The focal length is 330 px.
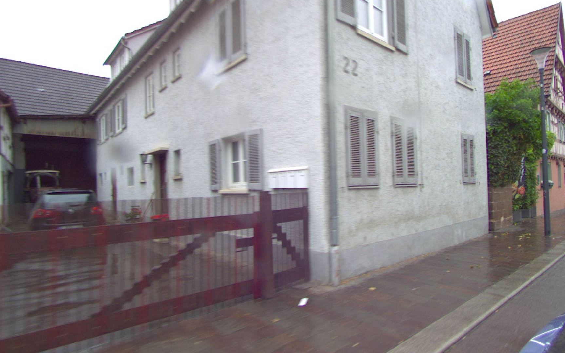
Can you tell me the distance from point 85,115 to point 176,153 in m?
11.1

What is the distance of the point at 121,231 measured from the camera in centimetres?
1118

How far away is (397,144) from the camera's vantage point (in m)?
6.10

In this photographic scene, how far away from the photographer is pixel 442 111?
24.5ft

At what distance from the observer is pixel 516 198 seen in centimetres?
1226

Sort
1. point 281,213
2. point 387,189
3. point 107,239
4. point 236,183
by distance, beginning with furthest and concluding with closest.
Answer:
point 107,239, point 236,183, point 387,189, point 281,213

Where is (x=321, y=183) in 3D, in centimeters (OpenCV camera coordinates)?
(57, 10, 479)

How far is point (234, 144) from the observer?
710 cm

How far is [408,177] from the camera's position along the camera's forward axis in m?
6.27

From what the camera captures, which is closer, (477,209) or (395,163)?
(395,163)

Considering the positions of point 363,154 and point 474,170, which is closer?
point 363,154

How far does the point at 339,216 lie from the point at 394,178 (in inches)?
67.3

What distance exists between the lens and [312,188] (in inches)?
194

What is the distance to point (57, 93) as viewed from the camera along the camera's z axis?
22.3 m

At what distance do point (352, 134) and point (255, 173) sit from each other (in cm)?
194

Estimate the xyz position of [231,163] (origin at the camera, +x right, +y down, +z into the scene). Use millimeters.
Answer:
(-1114, -266, 7140)

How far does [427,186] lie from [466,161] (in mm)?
2371

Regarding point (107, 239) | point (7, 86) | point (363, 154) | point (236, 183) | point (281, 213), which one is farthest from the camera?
point (7, 86)

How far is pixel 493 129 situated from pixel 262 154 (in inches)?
304

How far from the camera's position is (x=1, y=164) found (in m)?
11.8

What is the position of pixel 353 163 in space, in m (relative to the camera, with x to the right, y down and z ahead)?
(1.14, -0.20, 5.22)

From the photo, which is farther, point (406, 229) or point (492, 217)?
point (492, 217)

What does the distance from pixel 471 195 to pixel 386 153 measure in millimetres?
4096
